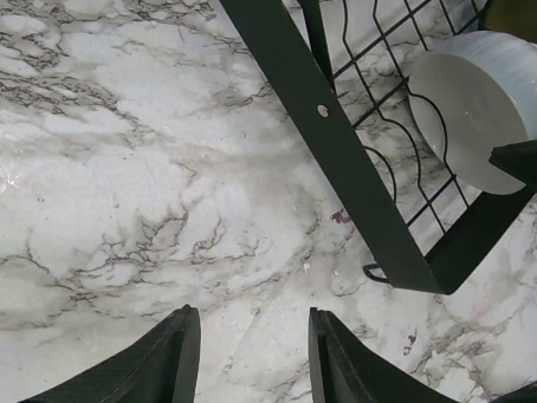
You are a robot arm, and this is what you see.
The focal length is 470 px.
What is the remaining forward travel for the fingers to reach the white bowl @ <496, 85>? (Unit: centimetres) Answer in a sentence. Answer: Moving straight along its axis, the tool tip reaches the level of the white bowl @ <496, 85> after 19.2 cm.
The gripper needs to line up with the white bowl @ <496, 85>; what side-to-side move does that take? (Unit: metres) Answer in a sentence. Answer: Relative to the jaws, the side-to-side position of the white bowl @ <496, 85> is 0.148 m to the right.
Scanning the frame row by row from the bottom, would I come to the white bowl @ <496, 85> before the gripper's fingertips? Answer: No.
